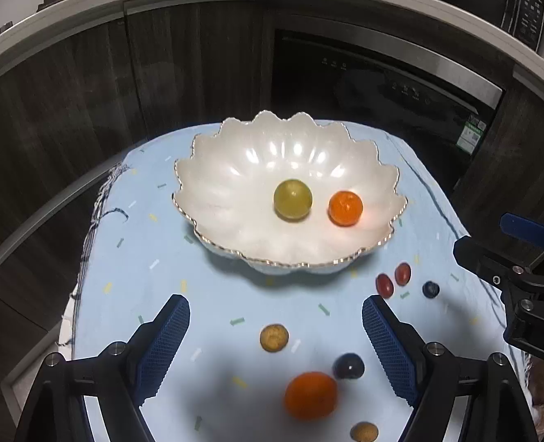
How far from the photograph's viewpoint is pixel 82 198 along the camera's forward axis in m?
0.46

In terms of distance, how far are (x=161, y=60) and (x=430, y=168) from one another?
0.67 metres

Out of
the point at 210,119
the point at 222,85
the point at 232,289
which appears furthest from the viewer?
the point at 210,119

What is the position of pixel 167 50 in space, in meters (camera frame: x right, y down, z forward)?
(-0.230, -0.377, 0.428)

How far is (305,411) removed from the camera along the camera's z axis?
0.513 feet

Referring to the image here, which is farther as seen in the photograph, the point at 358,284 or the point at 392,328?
the point at 358,284

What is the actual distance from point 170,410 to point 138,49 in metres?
0.60

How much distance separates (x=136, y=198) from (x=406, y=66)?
0.58 m

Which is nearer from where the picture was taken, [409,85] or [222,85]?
[409,85]

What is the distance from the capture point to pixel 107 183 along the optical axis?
0.35 m

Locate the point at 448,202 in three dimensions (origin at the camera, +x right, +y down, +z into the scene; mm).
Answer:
(308, -35, 363)

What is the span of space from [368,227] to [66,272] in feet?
2.33

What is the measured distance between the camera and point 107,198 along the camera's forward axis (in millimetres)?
329

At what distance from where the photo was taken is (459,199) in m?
0.48

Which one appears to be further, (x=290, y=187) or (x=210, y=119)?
(x=210, y=119)

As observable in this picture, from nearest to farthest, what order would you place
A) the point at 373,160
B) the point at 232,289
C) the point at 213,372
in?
the point at 213,372
the point at 232,289
the point at 373,160

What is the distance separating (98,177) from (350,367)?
1.960 feet

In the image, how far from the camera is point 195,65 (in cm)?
50.8

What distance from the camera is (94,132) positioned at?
0.41 meters

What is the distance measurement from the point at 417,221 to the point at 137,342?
0.38 m

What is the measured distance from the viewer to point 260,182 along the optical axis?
364 mm

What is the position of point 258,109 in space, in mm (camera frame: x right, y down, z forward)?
(-45, -365, 770)

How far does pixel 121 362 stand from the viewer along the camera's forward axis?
6.2cm
